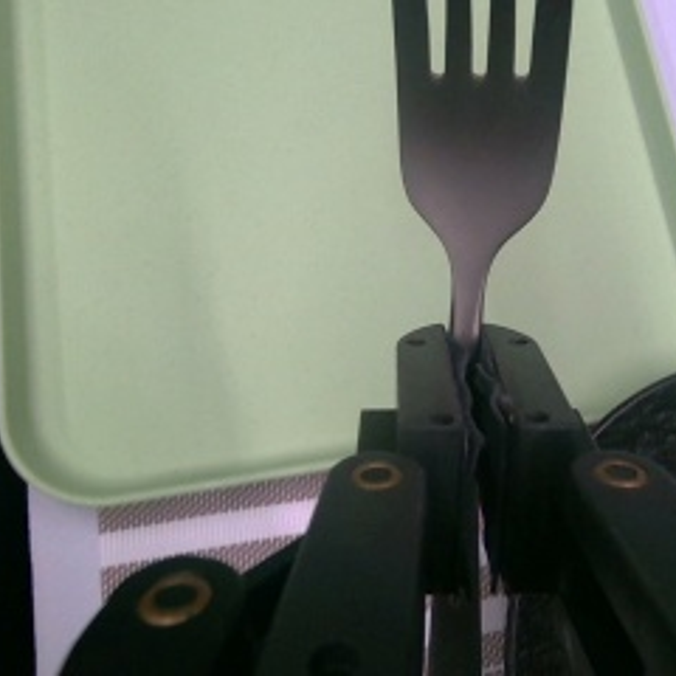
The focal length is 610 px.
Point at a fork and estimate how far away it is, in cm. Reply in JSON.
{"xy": [480, 119], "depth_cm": 10.0}
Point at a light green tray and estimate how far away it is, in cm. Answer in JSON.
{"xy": [218, 254], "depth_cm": 23.3}
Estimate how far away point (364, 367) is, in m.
0.23
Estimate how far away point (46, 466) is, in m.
0.20
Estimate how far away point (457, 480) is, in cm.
7.8
